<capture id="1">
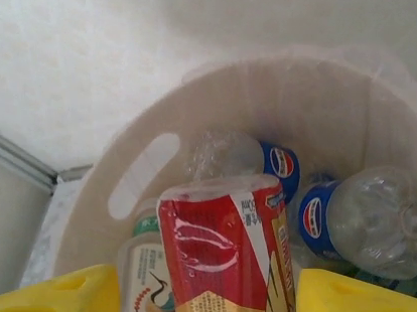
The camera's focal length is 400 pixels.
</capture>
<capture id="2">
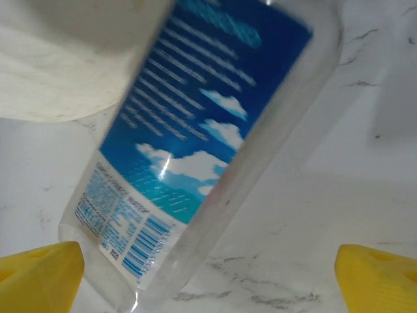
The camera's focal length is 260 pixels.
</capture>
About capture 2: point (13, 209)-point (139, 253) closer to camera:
Point (139, 253)
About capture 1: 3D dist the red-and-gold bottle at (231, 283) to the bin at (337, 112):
173 mm
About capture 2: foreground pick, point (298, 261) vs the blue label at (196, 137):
The blue label at (196, 137)
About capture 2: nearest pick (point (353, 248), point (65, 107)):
Point (353, 248)
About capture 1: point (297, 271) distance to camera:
256 mm
